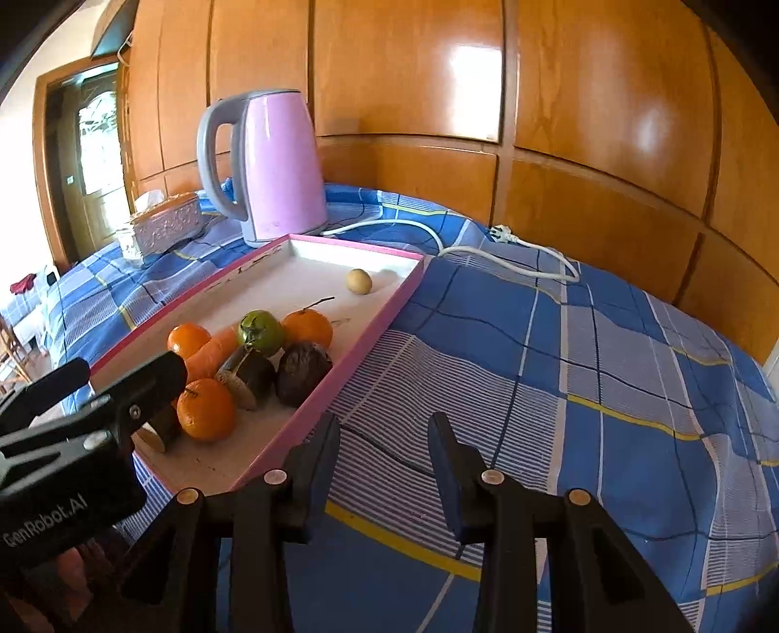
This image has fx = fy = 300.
(1) Hooking the green tomato at pixel (261,332) and towing it rightward across the picture would take it which way, toward the centre or away from the centre?
Solution: toward the centre
(2) First claim: the dark round fruit at pixel (304,363) is closer to the camera than the pink electric kettle. Second claim: the pink electric kettle is closer to the camera than the dark round fruit at pixel (304,363). Which should be accepted, the first claim or the second claim?
Solution: the first claim
(3) Which thirds line could the green tomato at pixel (261,332) reach without crossing the centre of the frame: right or left?
Solution: left
